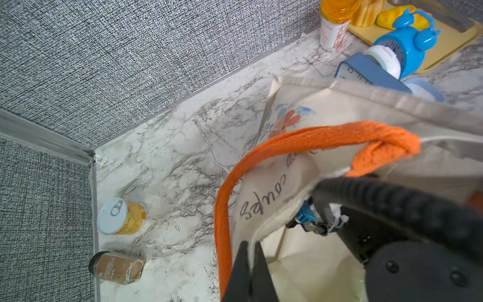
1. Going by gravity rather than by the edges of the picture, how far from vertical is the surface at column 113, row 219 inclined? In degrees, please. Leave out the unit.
88
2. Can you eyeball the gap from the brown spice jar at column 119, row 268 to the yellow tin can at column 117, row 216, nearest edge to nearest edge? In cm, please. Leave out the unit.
3
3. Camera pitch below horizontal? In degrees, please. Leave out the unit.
64
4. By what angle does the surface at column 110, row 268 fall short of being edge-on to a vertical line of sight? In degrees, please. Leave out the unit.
86
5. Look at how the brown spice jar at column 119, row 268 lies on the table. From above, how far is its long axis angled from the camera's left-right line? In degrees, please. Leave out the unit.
9
